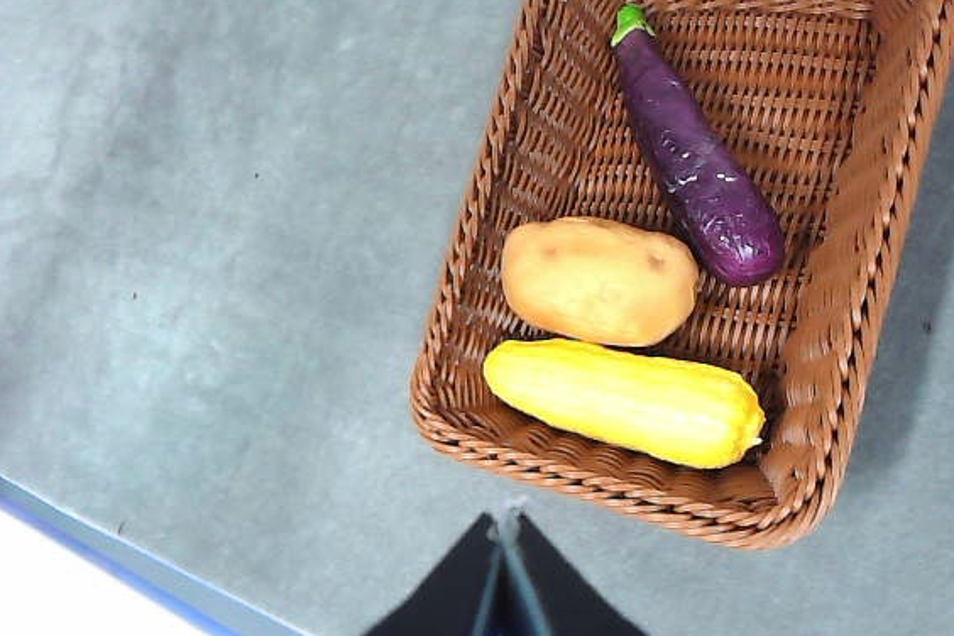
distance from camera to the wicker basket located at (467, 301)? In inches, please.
14.7in
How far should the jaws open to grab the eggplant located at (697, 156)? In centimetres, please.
3.2cm
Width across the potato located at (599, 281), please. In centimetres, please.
5.5cm
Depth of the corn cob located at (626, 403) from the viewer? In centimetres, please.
33.7cm
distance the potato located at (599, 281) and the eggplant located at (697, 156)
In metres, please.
0.074m
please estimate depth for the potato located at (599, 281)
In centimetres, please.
33.3cm
